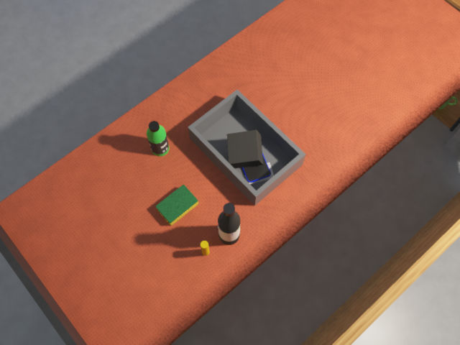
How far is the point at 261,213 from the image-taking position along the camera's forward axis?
1.502m

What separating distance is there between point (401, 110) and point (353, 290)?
972mm

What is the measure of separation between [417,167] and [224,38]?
123.9 cm

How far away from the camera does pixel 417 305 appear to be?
2259mm

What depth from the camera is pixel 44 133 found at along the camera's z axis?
2602 mm

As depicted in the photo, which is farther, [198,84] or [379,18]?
[379,18]

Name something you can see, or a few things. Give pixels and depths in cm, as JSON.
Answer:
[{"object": "sponge", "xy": [177, 205], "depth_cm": 148.2}]

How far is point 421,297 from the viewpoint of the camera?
2274 mm

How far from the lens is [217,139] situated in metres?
1.597

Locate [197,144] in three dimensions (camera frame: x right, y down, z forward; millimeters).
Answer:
(-101, -87, 1571)

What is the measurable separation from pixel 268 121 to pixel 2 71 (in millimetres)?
1850

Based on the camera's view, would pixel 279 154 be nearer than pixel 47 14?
Yes

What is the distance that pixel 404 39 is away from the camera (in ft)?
5.747

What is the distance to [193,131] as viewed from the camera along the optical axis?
152.6 centimetres

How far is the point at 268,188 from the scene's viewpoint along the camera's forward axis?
1476mm

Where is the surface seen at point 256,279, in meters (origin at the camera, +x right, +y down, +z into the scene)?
(0.118, 0.485, 2.305)

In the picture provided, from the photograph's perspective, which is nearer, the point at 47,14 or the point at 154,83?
the point at 154,83

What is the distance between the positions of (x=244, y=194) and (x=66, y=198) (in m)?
0.529
